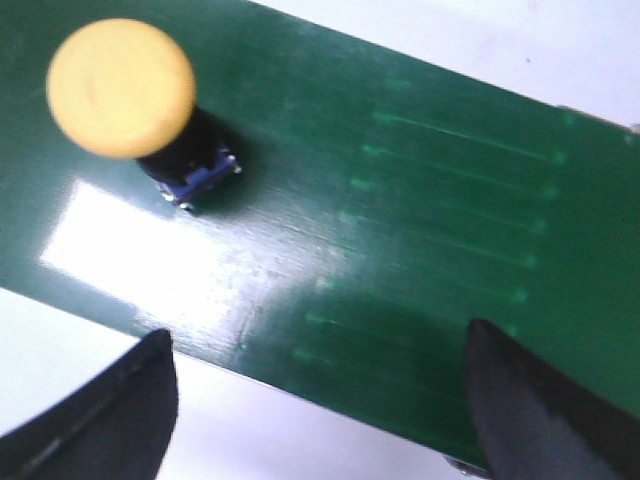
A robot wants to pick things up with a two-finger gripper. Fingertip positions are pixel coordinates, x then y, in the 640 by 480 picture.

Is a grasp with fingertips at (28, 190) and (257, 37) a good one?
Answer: Yes

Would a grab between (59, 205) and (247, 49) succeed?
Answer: Yes

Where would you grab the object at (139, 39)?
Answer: [[80, 187], [222, 60]]

